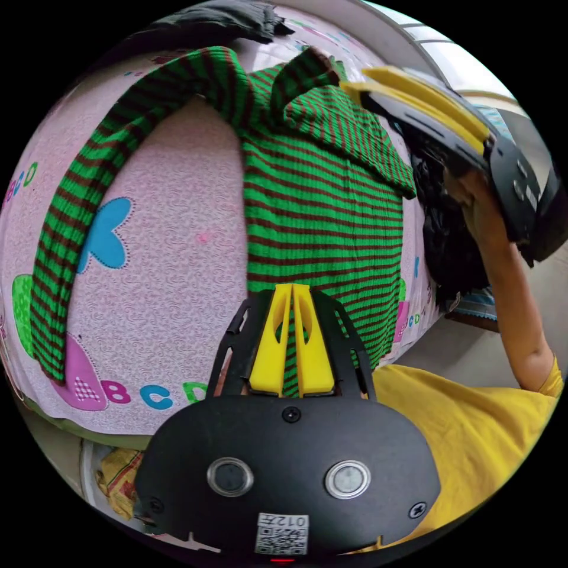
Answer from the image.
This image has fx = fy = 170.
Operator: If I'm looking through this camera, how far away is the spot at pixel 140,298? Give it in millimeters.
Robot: 121 millimeters.
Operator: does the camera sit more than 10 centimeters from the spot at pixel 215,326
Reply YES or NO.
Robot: YES.
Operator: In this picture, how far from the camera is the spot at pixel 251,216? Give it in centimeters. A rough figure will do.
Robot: 15 centimeters.
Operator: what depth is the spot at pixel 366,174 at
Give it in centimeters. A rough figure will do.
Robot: 22 centimeters.
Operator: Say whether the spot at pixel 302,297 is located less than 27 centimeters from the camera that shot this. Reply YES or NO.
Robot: YES.
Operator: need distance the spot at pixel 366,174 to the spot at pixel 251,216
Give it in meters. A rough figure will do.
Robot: 0.22 meters.
